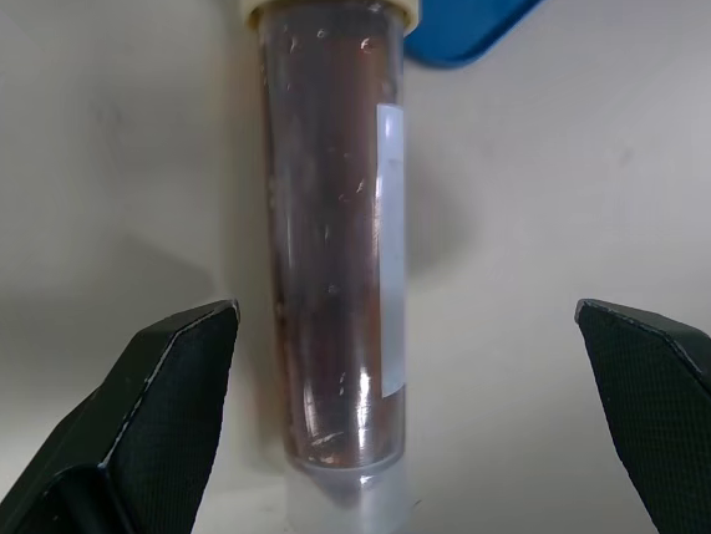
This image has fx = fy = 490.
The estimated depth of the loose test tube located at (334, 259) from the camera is 9.5 centimetres.
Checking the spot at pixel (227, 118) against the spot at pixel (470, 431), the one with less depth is the spot at pixel (227, 118).
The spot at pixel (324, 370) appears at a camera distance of 10.1 centimetres.
